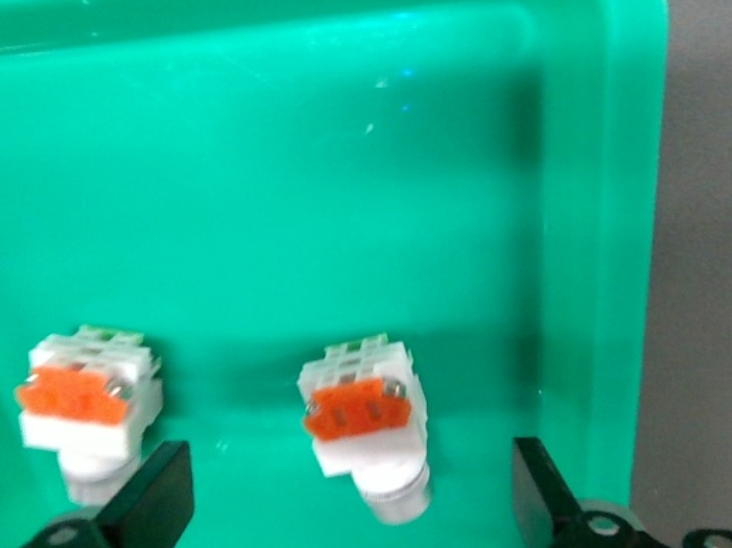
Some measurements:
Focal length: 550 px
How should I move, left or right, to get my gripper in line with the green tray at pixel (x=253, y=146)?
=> Left
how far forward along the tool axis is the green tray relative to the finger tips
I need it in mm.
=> Approximately 20 mm
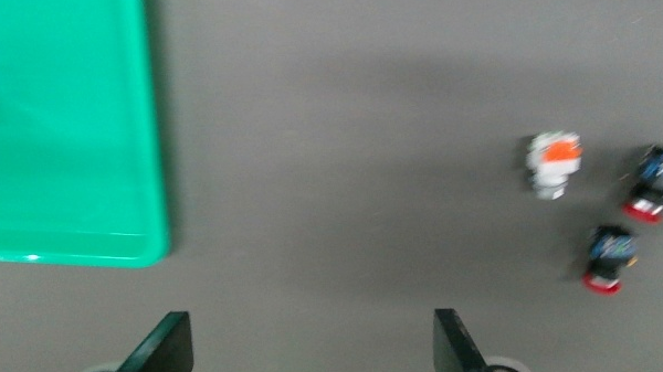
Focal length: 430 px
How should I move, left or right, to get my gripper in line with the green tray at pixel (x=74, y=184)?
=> Left
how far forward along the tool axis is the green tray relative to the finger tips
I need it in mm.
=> Approximately 289 mm
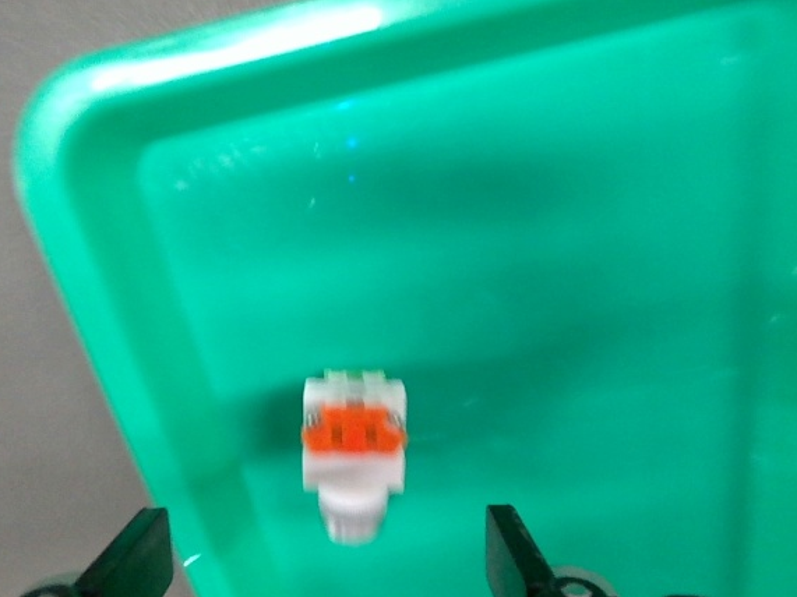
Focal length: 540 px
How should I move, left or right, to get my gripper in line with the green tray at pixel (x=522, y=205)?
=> Right
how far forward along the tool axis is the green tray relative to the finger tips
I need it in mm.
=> Approximately 35 mm
